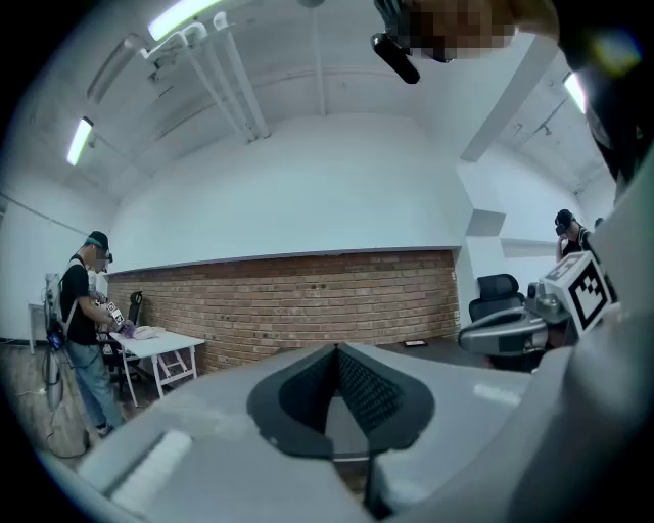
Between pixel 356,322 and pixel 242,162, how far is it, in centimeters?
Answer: 172 centimeters.
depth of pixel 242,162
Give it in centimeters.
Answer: 122 centimeters.
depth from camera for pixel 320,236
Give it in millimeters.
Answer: 998 millimeters.
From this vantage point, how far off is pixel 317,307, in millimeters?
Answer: 1031 millimeters.
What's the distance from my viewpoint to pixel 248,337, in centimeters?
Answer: 101 centimeters.
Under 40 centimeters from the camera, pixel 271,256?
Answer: No.
